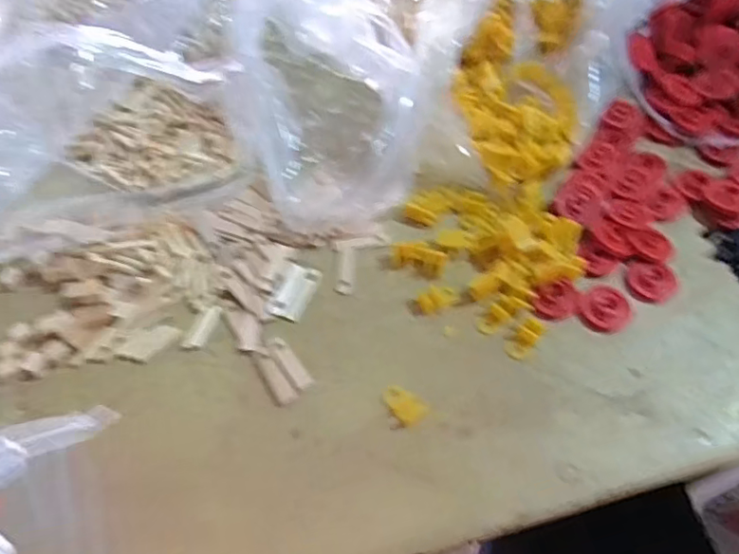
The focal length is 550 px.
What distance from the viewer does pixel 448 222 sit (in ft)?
1.303

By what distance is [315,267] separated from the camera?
376 mm

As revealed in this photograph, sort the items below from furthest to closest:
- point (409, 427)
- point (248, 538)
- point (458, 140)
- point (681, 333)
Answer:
point (458, 140) → point (681, 333) → point (409, 427) → point (248, 538)

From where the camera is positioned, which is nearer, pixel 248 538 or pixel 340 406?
pixel 248 538

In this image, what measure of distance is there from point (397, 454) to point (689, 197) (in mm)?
289

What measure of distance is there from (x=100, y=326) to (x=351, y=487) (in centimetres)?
18.5

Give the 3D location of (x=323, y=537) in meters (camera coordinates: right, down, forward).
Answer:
(-0.024, 0.135, 0.287)

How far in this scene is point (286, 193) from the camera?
39.8 centimetres

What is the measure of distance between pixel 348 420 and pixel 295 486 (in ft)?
0.151

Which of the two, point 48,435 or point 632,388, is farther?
point 632,388

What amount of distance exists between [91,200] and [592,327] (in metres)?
0.357

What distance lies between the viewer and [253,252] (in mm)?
372

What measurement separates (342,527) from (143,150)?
30.7cm

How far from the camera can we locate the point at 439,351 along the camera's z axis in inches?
13.56

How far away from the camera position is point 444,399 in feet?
1.072

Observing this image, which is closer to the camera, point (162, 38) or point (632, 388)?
point (632, 388)

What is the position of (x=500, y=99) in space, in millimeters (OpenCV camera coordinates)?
(108, -147, 458)

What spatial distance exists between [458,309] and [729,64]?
32.0 centimetres

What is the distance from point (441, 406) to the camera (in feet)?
1.066

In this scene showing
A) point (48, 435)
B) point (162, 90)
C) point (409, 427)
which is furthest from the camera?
point (162, 90)

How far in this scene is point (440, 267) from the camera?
0.372m

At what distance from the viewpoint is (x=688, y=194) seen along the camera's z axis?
410 mm

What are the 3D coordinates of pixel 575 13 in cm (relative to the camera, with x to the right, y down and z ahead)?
(17.6, -22.6, 47.4)
